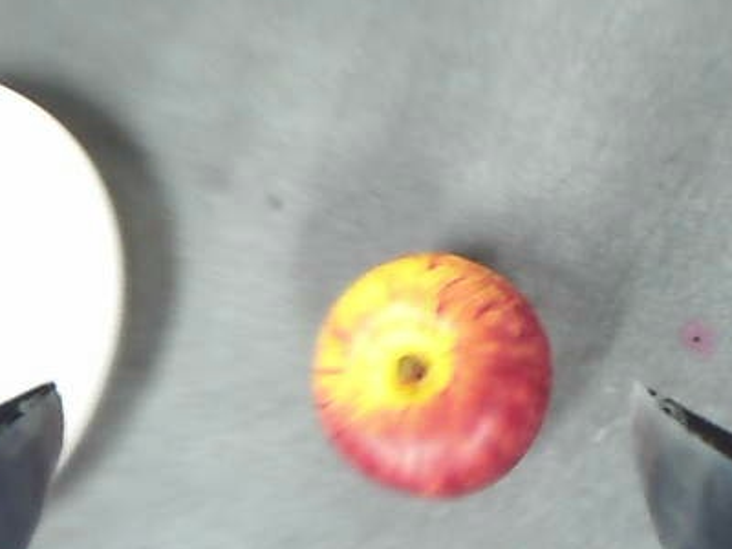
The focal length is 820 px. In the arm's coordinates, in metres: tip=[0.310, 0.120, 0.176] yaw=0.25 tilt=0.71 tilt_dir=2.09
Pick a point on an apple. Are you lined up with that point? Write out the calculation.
Apple: pixel (434, 374)
Going straight down, the gripper lands at: (440, 447)
Offset right in the image ≈ -0.001 m
Offset up in the image ≈ 0.020 m
Image right, in the arm's axes = (cos(yaw), sin(yaw)) = (cos(0.25), sin(0.25)) = (0.969, 0.247)
Image up, in the arm's axes = (-sin(yaw), cos(yaw)) = (-0.247, 0.969)
Move = offset right × image right + offset up × image up = -0.001 × (0.969, 0.247) + 0.020 × (-0.247, 0.969) = (-0.006, 0.019) m
Goal = tip + move = (0.310, 0.120) + (-0.006, 0.019) = (0.304, 0.139) m
Distance to move = √((-0.006)² + 0.019²) = 0.01992 m
Lined up (within 0.02 m)? 0.01992 < 0.02, so yes
